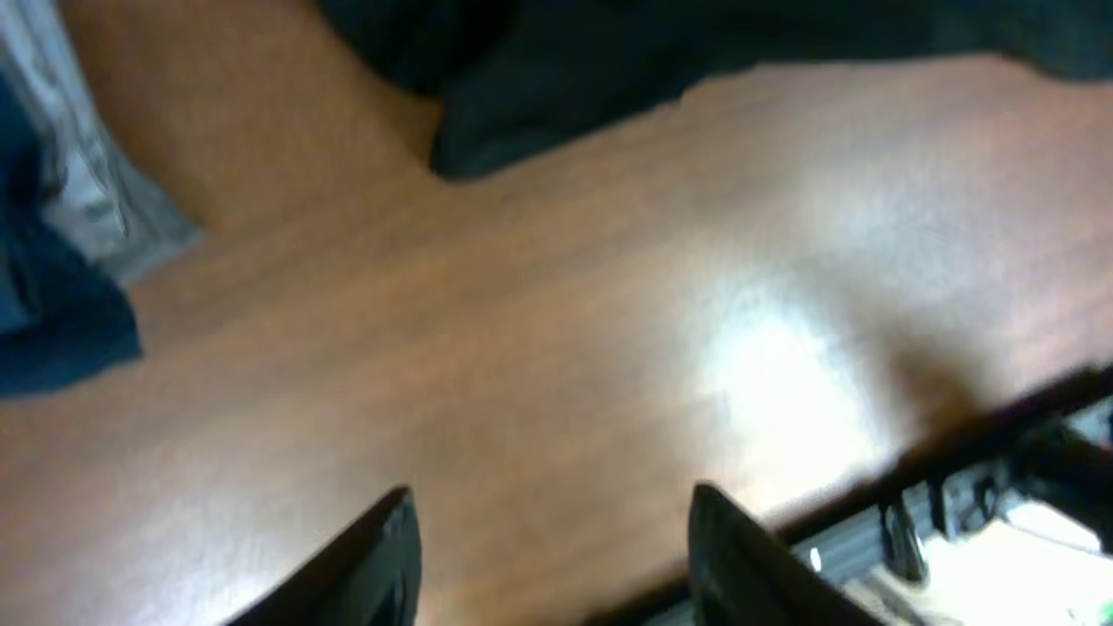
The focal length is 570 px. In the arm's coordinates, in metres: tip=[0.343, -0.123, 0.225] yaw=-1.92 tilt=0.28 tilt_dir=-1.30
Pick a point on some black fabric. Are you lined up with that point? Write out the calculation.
Black fabric: pixel (543, 68)
Spot straight below the gripper: (458, 252)
Offset right in the image ≈ 0.044 m
Offset up in the image ≈ 0.097 m
Image right, in the arm's axes = (cos(yaw), sin(yaw)) = (cos(-1.92), sin(-1.92)) = (-0.342, -0.940)
Image up, in the arm's axes = (-sin(yaw), cos(yaw)) = (0.940, -0.342)
Move = offset right × image right + offset up × image up = 0.044 × (-0.342, -0.940) + 0.097 × (0.940, -0.342) = (0.076, -0.075) m
Target = tip + move = (0.343, -0.123) + (0.076, -0.075) = (0.419, -0.198) m
Length of the move = √(0.076² + (-0.075)²) = 0.107 m
Lined up (within 0.02 m)? 0.107 ≥ 0.02, so no
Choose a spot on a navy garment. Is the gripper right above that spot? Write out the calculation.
Navy garment: pixel (66, 320)
Spot straight below the gripper: (458, 252)
Offset right in the image ≈ -0.161 m
Offset up in the image ≈ -0.010 m
Image right, in the arm's axes = (cos(yaw), sin(yaw)) = (cos(-1.92), sin(-1.92)) = (-0.342, -0.940)
Image up, in the arm's axes = (-sin(yaw), cos(yaw)) = (0.940, -0.342)
Move = offset right × image right + offset up × image up = -0.161 × (-0.342, -0.940) + (-0.010) × (0.940, -0.342) = (0.046, 0.155) m
Target = tip + move = (0.343, -0.123) + (0.046, 0.155) = (0.389, 0.032) m
Length of the move = √(0.046² + 0.155²) = 0.162 m
Lined up (within 0.02 m)? 0.162 ≥ 0.02, so no
